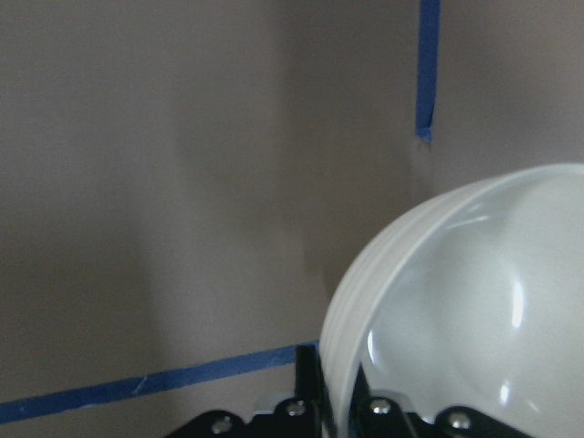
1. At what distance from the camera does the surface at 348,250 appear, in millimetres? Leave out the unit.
201
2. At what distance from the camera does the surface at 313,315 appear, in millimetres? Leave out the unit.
203
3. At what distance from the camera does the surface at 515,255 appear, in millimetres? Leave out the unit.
180
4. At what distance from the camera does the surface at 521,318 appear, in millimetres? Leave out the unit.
189
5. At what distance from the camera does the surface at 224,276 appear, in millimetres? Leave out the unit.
189
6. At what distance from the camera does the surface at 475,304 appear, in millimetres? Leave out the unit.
191
